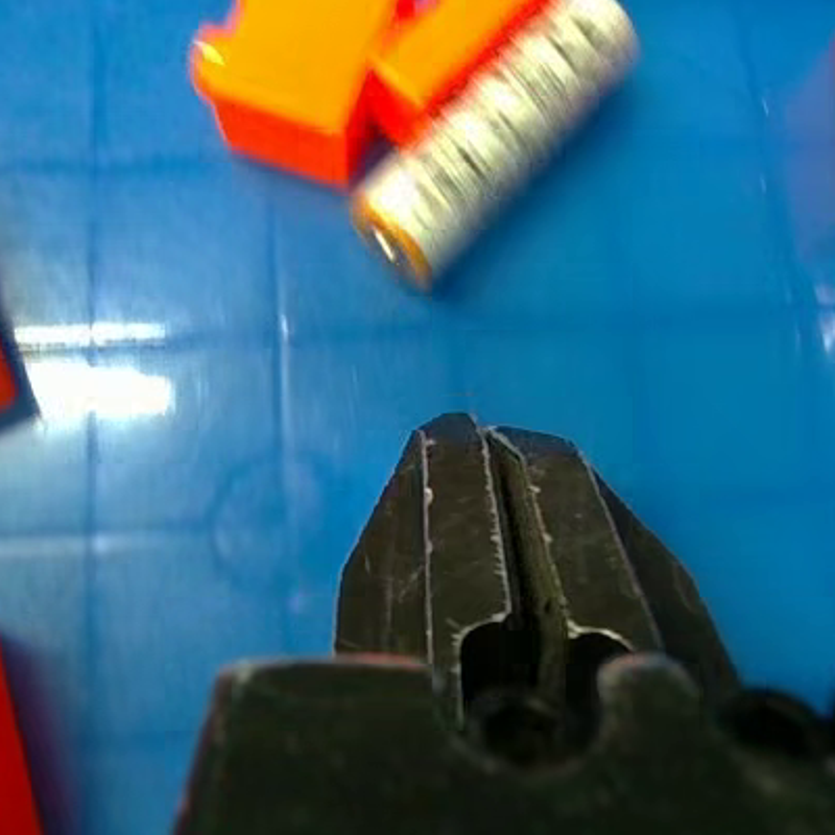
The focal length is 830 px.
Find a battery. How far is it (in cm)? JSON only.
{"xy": [424, 201], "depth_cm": 10.6}
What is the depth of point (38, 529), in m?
0.103
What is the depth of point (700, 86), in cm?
12.6
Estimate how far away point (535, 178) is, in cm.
12.0
